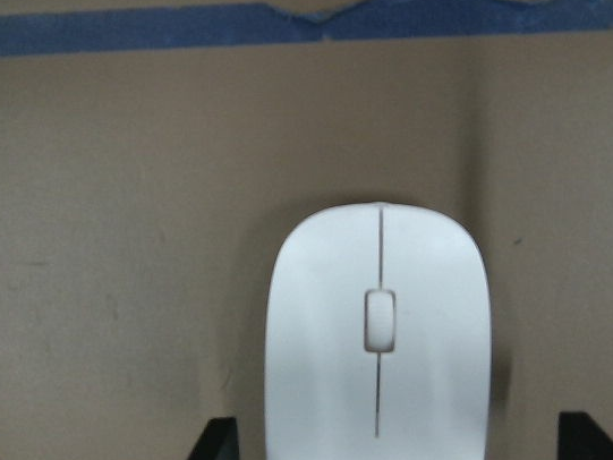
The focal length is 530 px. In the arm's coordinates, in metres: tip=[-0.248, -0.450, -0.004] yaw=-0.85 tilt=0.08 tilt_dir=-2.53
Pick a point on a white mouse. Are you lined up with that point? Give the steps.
White mouse: pixel (376, 363)
Where the gripper would land: (394, 426)
Offset right in the image ≈ -0.005 m
Offset up in the image ≈ 0.029 m
Image right, in the arm's axes = (cos(yaw), sin(yaw)) = (cos(-0.85), sin(-0.85)) = (0.660, -0.751)
Image up, in the arm's axes = (-sin(yaw), cos(yaw)) = (0.751, 0.660)
Move = offset right × image right + offset up × image up = -0.005 × (0.660, -0.751) + 0.029 × (0.751, 0.660) = (0.018, 0.023) m
New position = tip + move = (-0.248, -0.450) + (0.018, 0.023) = (-0.230, -0.427) m
Distance to move = √(0.018² + 0.023²) = 0.029 m
Lined up (within 0.02 m)? 0.029 ≥ 0.02, so no
